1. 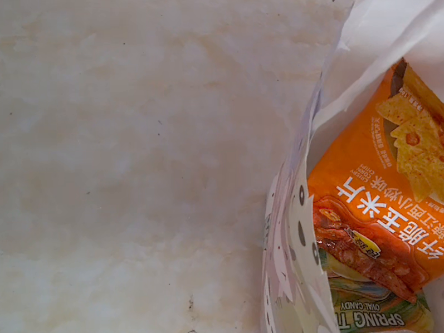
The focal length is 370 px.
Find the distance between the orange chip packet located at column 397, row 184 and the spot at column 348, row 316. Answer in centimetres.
10.2 cm

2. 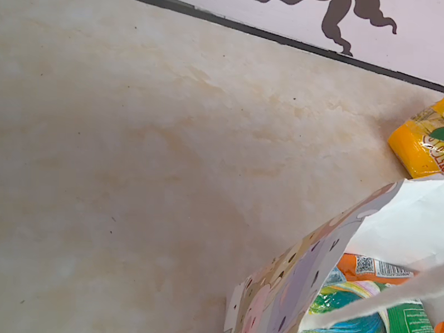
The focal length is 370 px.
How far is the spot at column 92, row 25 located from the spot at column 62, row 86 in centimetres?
8.9 cm

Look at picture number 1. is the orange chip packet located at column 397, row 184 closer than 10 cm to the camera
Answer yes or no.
no

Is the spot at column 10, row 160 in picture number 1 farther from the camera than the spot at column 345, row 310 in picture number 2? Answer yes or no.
yes

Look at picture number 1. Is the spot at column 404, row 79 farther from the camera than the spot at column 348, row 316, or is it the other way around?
the spot at column 348, row 316

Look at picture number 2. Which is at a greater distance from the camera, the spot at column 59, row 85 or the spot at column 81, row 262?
the spot at column 59, row 85

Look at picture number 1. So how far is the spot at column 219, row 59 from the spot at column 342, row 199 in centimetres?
25.3 cm

